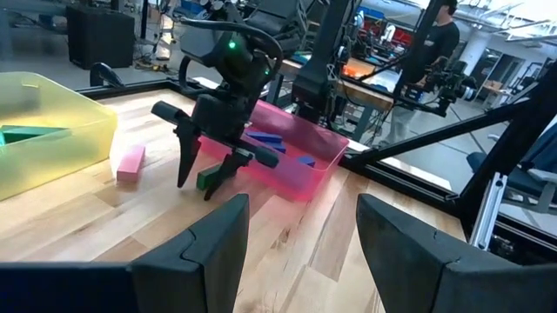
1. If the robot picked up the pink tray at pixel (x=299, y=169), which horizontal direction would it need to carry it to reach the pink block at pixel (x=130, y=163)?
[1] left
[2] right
[1] left
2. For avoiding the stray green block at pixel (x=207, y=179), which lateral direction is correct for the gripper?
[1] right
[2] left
[1] right
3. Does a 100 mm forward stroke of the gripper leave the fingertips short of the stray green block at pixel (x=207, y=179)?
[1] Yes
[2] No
[1] Yes
